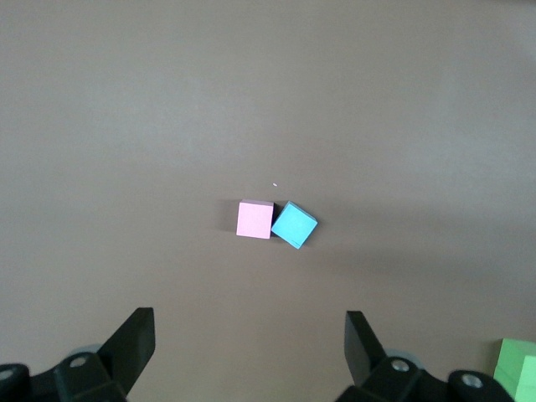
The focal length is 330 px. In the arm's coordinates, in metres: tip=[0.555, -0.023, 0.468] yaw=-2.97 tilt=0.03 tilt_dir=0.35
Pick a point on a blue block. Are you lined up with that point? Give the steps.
Blue block: at (295, 224)
Spot straight below the gripper: (272, 218)
Offset right in the picture ≈ 0.041 m
Offset up in the picture ≈ -0.012 m
Picture right, in the arm's axes = (cos(yaw), sin(yaw)) = (cos(-2.97), sin(-2.97)) = (-0.985, -0.171)
Picture up, in the arm's axes = (-sin(yaw), cos(yaw)) = (0.171, -0.985)
Move = offset right · picture right + offset up · picture up = 0.041 · (-0.985, -0.171) + (-0.012) · (0.171, -0.985) = (-0.042, 0.005) m
Goal = tip + move = (0.555, -0.023) + (-0.042, 0.005) = (0.513, -0.018) m
Length of the move = √((-0.042)² + 0.005²) = 0.042 m
Lined up (within 0.02 m)? 0.042 ≥ 0.02, so no
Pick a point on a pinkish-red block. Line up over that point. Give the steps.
Pinkish-red block: at (255, 213)
Spot straight below the gripper: (272, 218)
Offset right in the picture ≈ -0.029 m
Offset up in the picture ≈ 0.007 m
Picture right, in the arm's axes = (cos(yaw), sin(yaw)) = (cos(-2.97), sin(-2.97)) = (-0.985, -0.171)
Picture up, in the arm's axes = (-sin(yaw), cos(yaw)) = (0.171, -0.985)
Move = offset right · picture right + offset up · picture up = -0.029 · (-0.985, -0.171) + 0.007 · (0.171, -0.985) = (0.030, -0.002) m
Goal = tip + move = (0.555, -0.023) + (0.030, -0.002) = (0.585, -0.025) m
Length of the move = √(0.030² + (-0.002)²) = 0.030 m
Lined up to begin with (within 0.02 m)? 0.030 ≥ 0.02, so no
